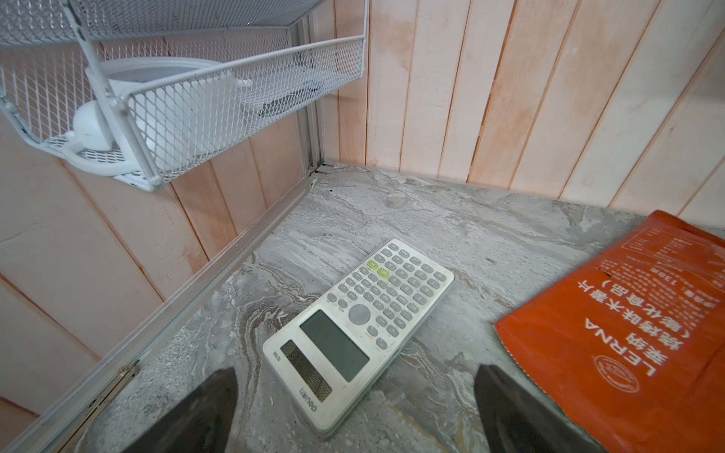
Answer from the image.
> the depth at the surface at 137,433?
16.4 cm
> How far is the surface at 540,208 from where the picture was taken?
33.4 cm
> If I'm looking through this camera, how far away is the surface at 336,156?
49.5 cm
